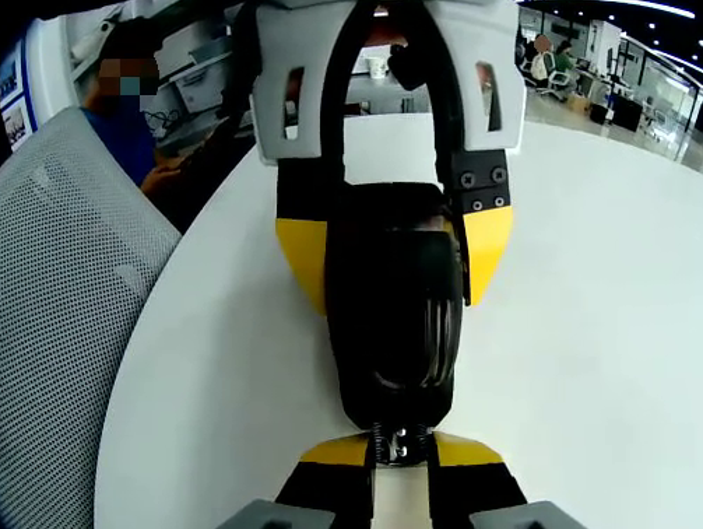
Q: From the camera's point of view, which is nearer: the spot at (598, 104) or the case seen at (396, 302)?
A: case seen at (396, 302)
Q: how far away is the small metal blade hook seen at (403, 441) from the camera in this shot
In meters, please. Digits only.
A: 0.102
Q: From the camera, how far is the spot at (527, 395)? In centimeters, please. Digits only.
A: 11.8
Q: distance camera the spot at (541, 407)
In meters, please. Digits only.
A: 0.111
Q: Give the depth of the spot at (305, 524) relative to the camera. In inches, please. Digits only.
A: 1.9
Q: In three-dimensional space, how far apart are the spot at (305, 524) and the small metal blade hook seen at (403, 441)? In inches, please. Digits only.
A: 2.5
